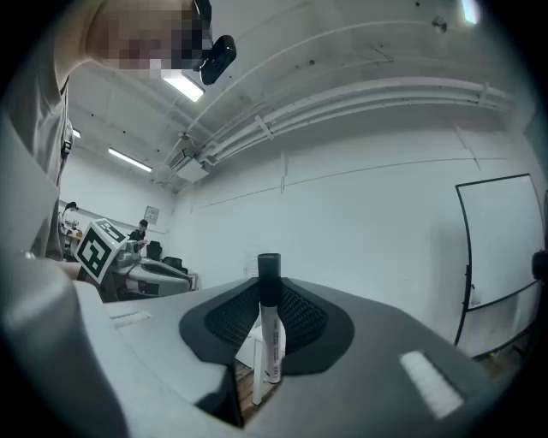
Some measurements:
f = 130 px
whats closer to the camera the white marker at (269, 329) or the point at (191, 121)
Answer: The white marker at (269, 329).
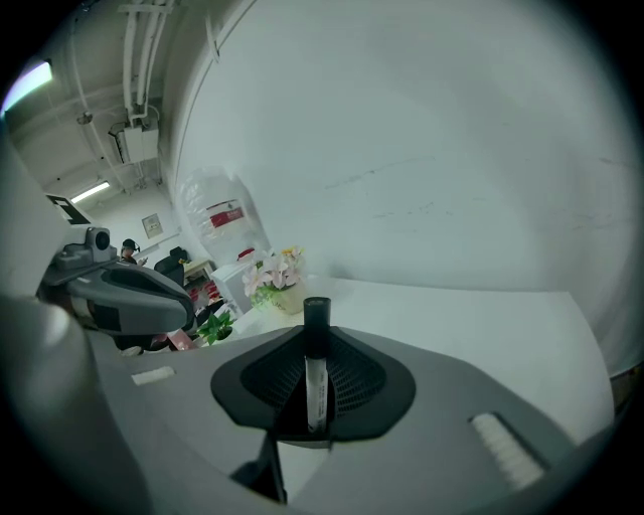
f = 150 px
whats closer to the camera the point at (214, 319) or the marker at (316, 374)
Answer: The marker at (316, 374).
